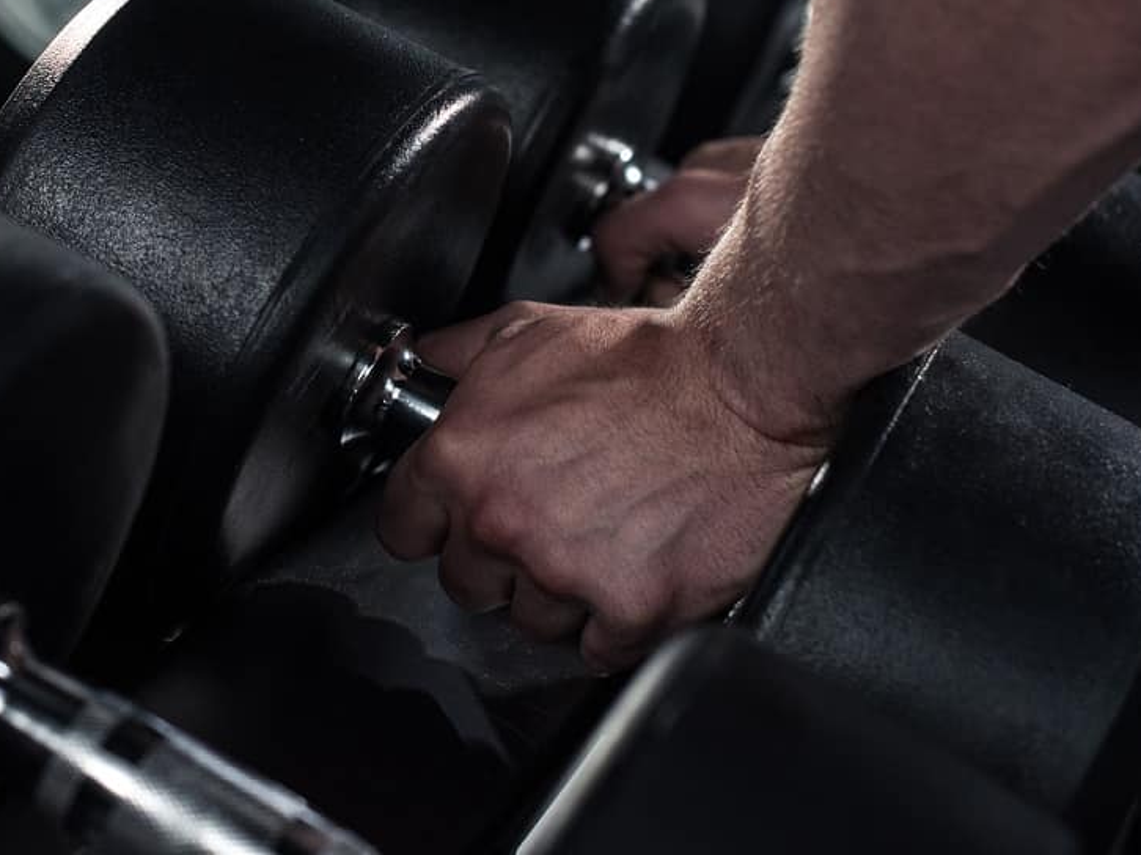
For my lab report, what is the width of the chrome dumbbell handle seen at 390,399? Roughly 3 centimetres.
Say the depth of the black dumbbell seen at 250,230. Roughly 93 centimetres.
